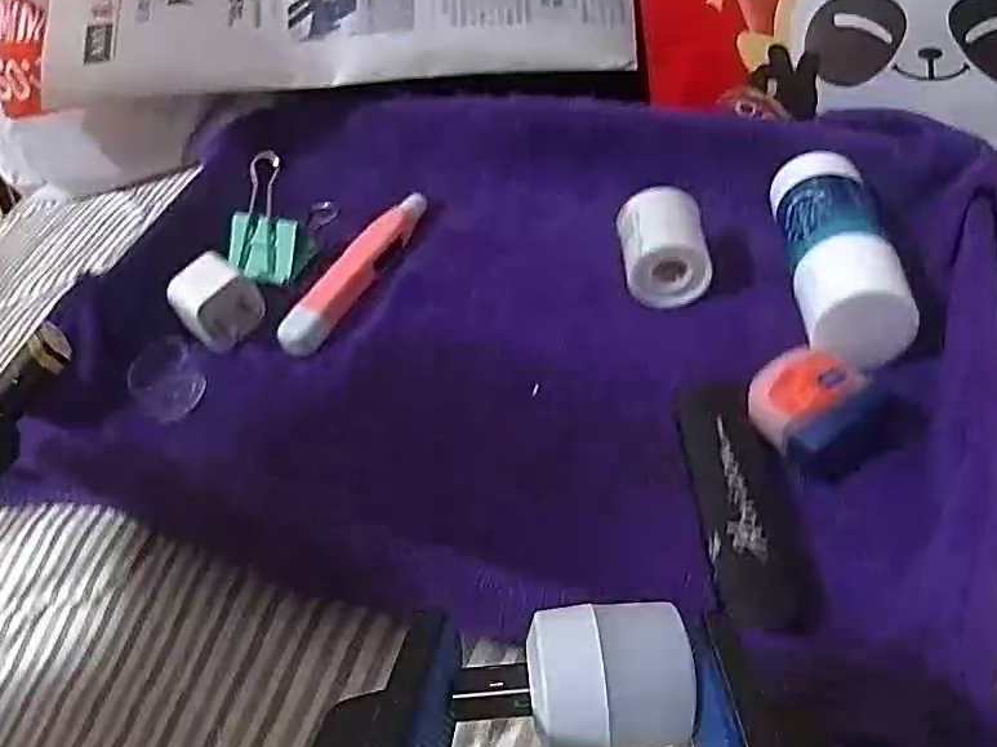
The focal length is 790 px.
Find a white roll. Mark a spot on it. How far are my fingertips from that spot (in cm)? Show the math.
Where the fingertips would meet: pixel (581, 649), depth ≈ 12.9 cm
White roll: pixel (668, 267), depth ≈ 26.1 cm
Ahead = object depth - fingertip depth = 26.1 - 12.9 = 13.2 cm
Right of the fingertips ≈ 3.1 cm
Down from the fingertips ≈ -9.1 cm
Distance = √(ahead² + right² + down²) = √(13.2² + 3.1² + (-9.1)²) = 16.3 cm
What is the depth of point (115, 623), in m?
0.23
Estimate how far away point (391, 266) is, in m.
0.31
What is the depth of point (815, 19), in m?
0.25
